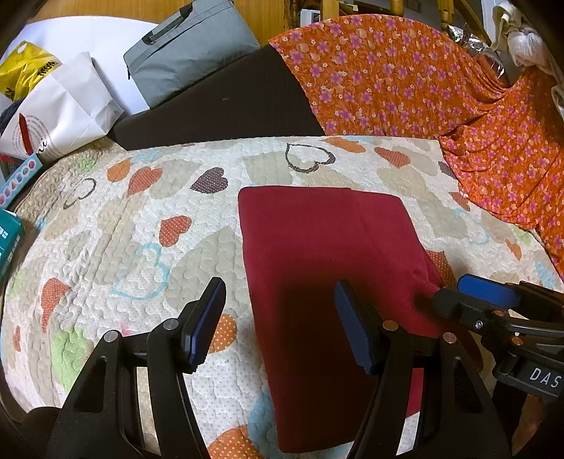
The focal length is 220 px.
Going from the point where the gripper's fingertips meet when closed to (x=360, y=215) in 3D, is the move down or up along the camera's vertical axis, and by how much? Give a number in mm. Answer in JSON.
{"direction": "up", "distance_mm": 52}

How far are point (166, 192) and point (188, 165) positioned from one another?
88 mm

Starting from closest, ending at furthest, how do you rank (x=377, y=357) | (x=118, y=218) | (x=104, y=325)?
(x=377, y=357) → (x=104, y=325) → (x=118, y=218)

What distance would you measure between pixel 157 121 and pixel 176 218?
38.8cm

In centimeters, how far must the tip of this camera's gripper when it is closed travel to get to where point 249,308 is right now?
9.6

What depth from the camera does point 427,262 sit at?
17.8 cm

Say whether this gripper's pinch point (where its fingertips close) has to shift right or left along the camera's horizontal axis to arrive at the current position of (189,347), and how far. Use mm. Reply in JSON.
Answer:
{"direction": "left", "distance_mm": 32}

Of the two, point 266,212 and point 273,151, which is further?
point 273,151

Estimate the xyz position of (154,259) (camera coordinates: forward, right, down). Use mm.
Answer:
(262, -170, 38)

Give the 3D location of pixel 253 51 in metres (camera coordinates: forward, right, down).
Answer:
(0.398, -0.062, -0.443)

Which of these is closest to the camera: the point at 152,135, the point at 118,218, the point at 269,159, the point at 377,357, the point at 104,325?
the point at 377,357

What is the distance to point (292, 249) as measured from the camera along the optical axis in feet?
0.635

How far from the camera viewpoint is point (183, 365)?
2.40 inches

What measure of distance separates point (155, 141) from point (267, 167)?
1.279 feet

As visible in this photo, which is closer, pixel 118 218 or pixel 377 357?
pixel 377 357

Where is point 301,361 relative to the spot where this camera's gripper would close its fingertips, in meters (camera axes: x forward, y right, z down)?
(0.005, 0.017, 0.058)

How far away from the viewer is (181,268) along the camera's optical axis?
0.827 ft

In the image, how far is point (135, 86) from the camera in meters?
0.483

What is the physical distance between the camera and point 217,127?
0.516 metres

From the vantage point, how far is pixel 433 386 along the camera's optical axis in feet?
0.152

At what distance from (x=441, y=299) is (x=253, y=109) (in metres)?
0.551

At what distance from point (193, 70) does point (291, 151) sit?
0.367 metres

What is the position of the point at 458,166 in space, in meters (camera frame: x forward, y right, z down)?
(0.424, 0.490, -0.179)

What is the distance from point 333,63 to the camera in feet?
1.326

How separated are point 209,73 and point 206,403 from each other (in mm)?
659

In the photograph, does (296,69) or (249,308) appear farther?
(296,69)

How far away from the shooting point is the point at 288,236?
0.204 metres
